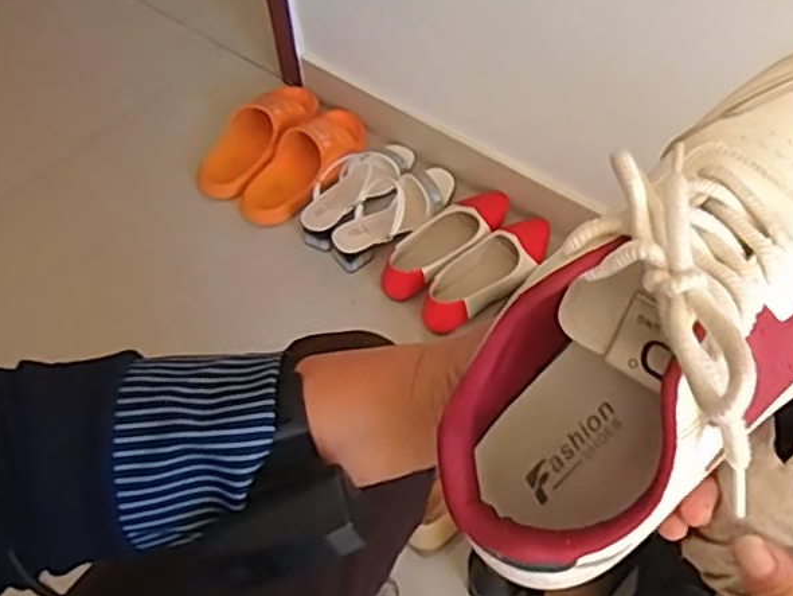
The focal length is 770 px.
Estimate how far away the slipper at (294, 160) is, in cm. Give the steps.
Edges: (244, 217), (353, 113)
Actual span across the line of sight: about 24.4 cm
Apparent span = sqrt((353 - 244)^2 + (217 - 113)^2) = 151 px
Depth = focal length * actual span / apparent span = 770 * 24.4 / 151 = 124.4 cm
